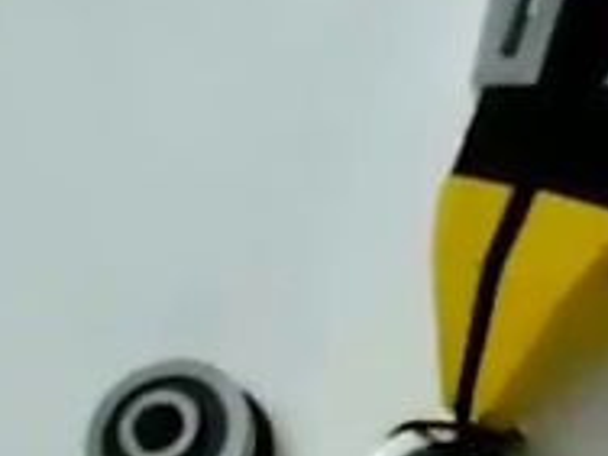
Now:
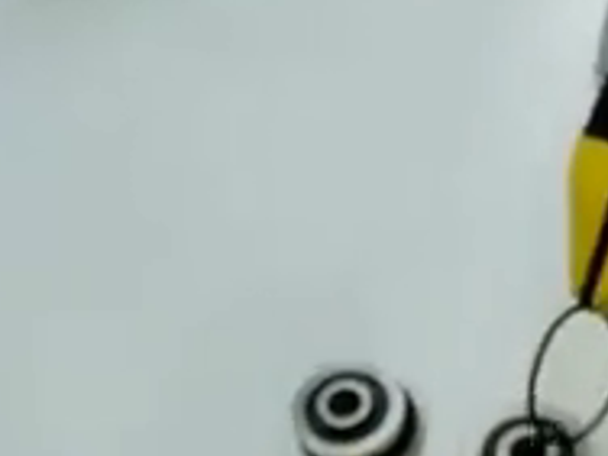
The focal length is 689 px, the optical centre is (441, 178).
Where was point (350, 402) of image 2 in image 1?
[169, 425]
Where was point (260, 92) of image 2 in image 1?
[117, 33]
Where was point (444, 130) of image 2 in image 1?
[332, 59]
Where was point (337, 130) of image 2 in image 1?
[200, 68]
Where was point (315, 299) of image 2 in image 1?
[147, 276]
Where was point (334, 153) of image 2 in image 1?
[193, 93]
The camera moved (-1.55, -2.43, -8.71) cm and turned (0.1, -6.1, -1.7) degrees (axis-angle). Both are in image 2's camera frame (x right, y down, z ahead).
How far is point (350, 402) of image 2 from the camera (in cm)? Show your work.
In image 1: (169, 425)
Lens distortion: too large to triangulate
Depth by eye: about 23.4 cm
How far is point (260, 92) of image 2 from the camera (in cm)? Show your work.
In image 1: (117, 33)
Lens distortion: too large to triangulate
Depth by eye: about 43.4 cm
